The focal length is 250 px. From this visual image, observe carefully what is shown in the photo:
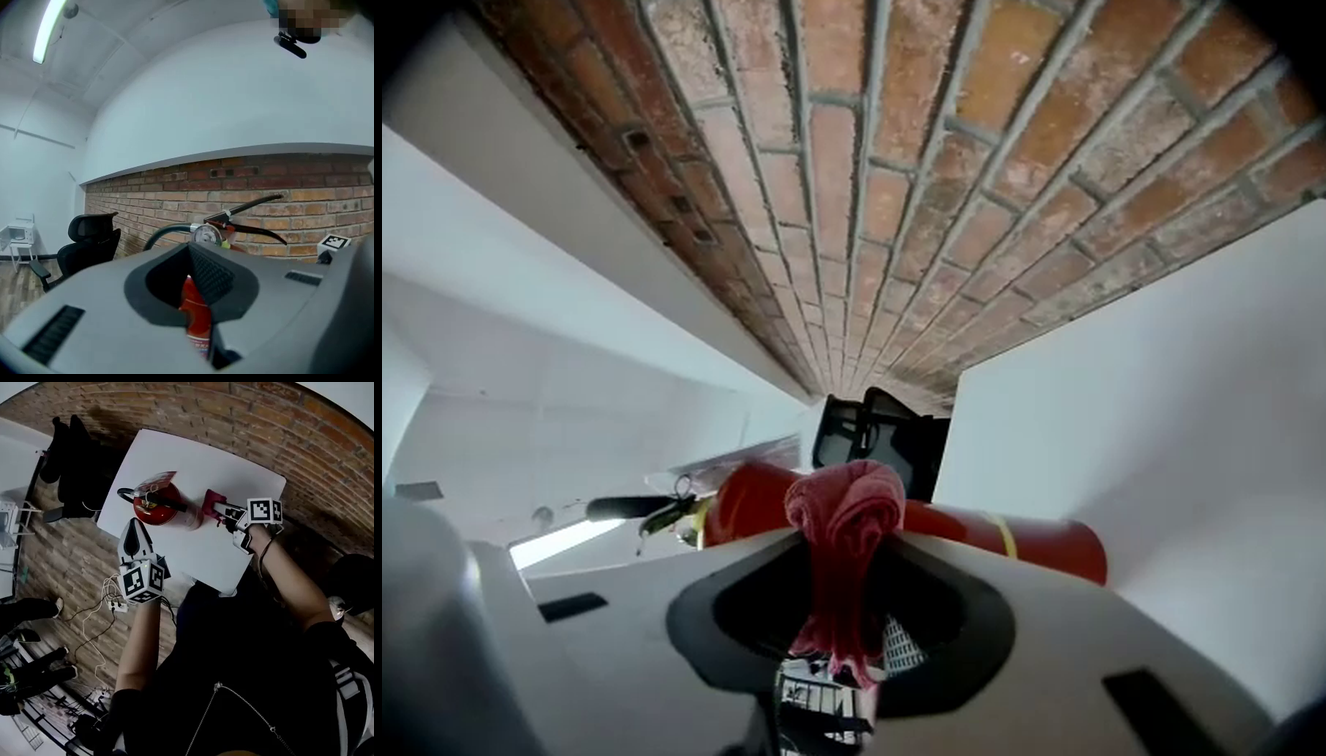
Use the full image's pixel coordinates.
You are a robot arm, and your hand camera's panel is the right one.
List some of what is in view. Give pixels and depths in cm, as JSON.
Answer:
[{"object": "cloth", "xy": [845, 539], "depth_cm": 8.8}, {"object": "extinguisher", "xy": [1030, 543], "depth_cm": 17.4}]

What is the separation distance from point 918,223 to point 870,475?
300mm

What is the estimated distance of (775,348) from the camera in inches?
42.21

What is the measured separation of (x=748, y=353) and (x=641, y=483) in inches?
111.52

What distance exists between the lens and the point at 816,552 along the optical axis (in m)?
0.086

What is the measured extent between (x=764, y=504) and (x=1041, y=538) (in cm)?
26.0

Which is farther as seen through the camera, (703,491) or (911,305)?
(911,305)

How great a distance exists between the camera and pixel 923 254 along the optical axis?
33.1 cm

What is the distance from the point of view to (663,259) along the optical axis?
355 millimetres

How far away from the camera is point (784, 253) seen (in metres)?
0.398

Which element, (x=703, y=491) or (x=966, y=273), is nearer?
(x=703, y=491)

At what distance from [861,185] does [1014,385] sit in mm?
440

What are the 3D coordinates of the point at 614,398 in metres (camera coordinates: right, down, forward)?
(-2.271, 0.139, 1.798)

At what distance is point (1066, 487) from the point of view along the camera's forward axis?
0.862ft

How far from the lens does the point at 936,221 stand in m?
0.268

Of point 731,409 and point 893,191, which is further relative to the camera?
point 731,409

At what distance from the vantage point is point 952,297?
16.08 inches

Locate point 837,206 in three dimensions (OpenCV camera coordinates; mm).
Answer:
(-18, -213, 283)
